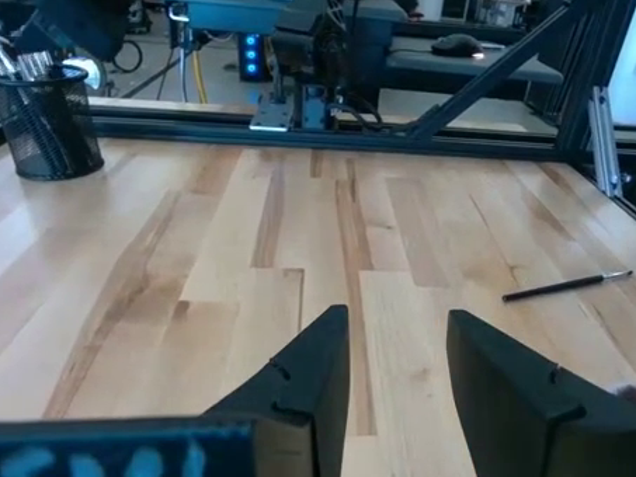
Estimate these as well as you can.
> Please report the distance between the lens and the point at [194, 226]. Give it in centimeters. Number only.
41.8
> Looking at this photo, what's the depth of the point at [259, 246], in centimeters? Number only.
39.3
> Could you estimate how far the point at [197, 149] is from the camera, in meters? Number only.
0.580
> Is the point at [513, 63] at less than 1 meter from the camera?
yes
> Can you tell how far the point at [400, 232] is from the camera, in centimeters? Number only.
42.1
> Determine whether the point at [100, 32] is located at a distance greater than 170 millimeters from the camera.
yes
